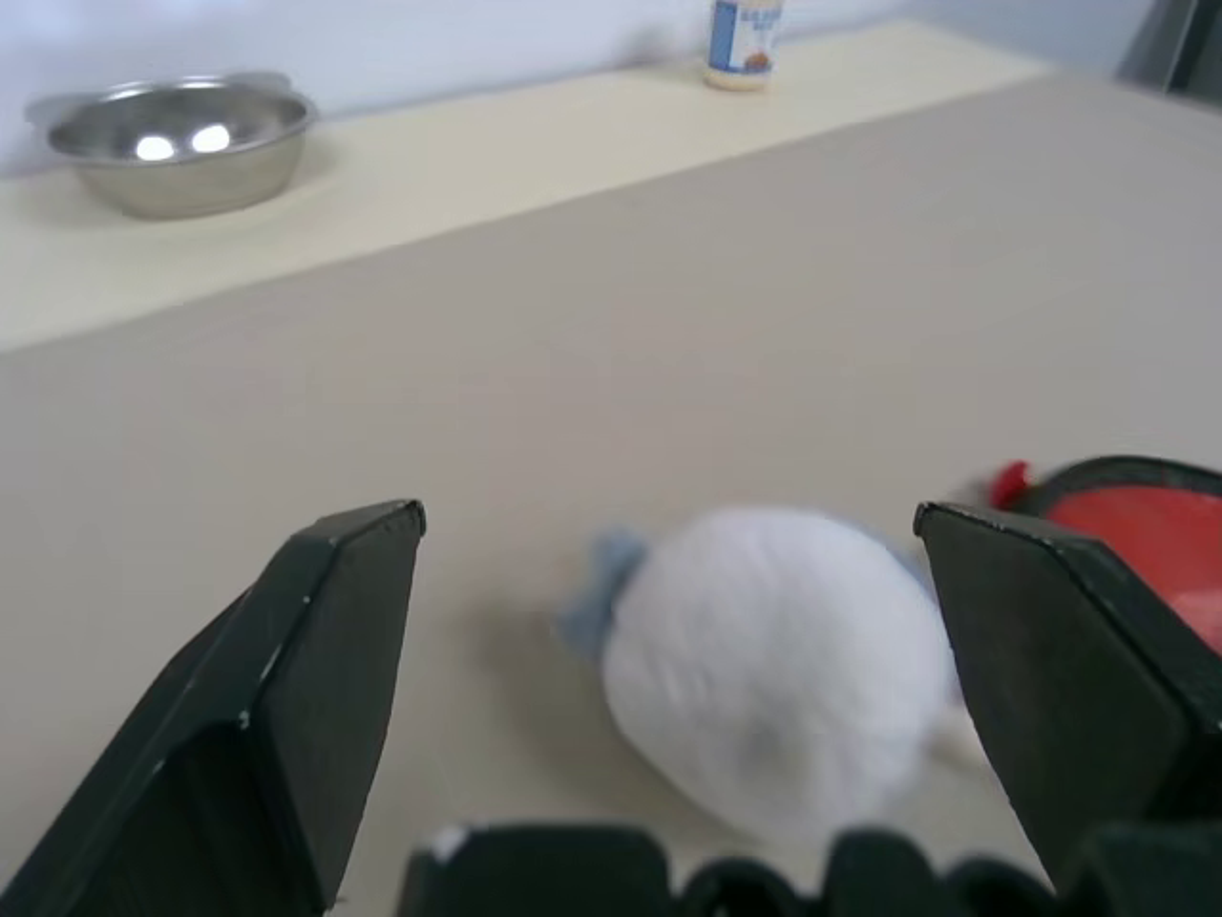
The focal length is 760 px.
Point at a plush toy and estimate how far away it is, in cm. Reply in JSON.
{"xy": [785, 660], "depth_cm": 15.2}
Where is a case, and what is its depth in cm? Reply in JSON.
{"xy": [1127, 526], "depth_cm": 23.5}
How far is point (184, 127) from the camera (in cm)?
45.7
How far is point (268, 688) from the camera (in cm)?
6.1
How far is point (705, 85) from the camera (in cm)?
64.6
